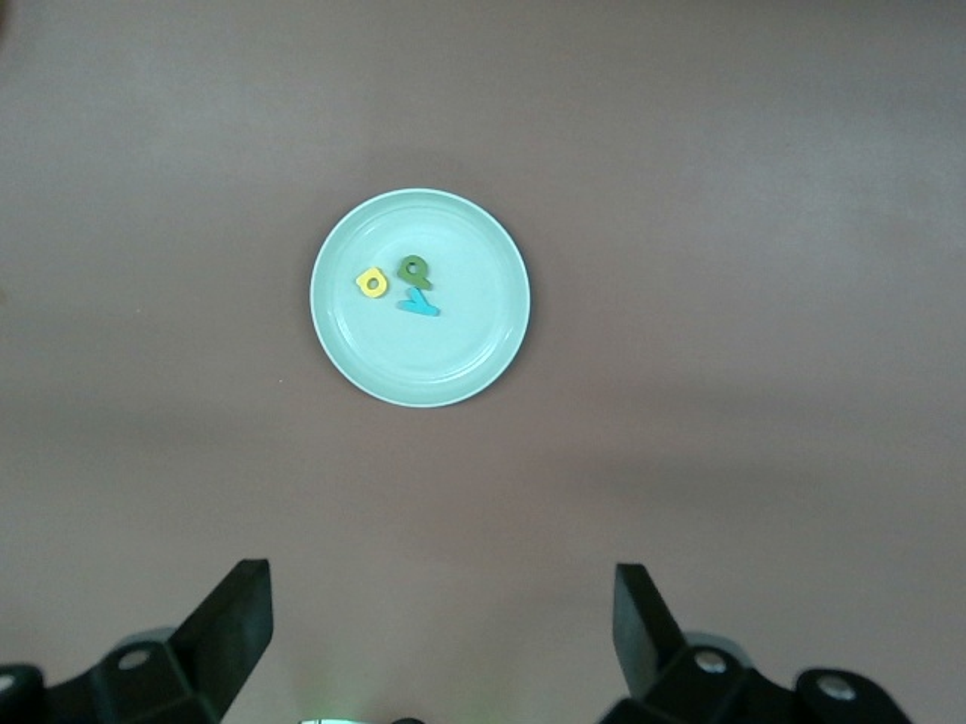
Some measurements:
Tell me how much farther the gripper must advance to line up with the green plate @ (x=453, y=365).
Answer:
The forward distance from the fingertips along the gripper's axis to the green plate @ (x=453, y=365) is 40.4 cm.
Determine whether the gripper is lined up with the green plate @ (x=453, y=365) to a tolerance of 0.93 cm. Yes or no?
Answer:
No.
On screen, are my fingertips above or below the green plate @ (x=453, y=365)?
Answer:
The fingertips appear below the green plate @ (x=453, y=365) in the photo.
